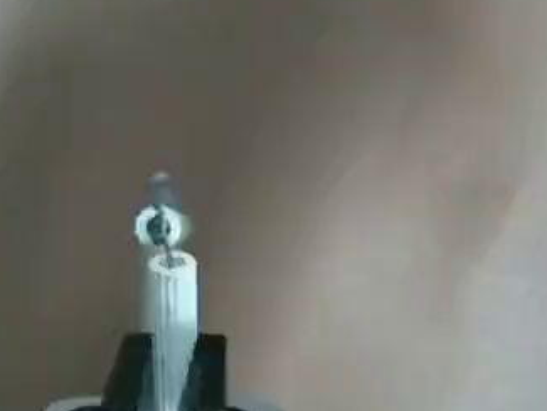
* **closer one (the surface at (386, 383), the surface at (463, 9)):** surface at (463, 9)
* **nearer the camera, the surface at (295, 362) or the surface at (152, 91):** surface at (152, 91)
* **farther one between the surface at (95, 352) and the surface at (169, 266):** surface at (95, 352)
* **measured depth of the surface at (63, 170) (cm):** 39.2
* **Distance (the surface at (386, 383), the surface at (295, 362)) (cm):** 8.3
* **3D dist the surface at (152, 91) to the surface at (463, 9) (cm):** 22.3
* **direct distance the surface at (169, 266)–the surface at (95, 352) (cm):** 31.8
